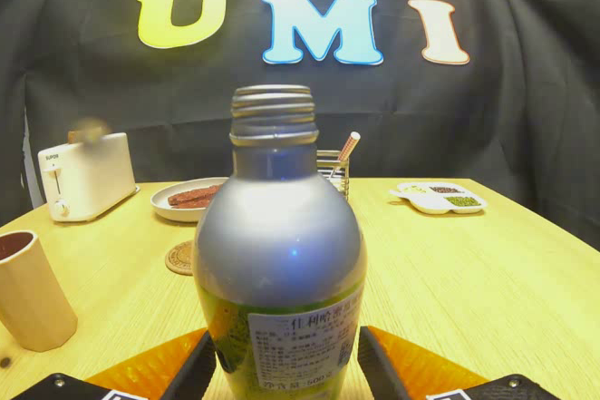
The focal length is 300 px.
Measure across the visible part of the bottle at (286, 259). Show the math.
Actual size ≈ 5.7 cm
Edges: (194, 259), (365, 259)
Size in the image = 365 - 194 = 171 px
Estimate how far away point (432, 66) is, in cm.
64.9
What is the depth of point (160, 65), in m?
0.702
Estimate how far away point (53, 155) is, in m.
0.411
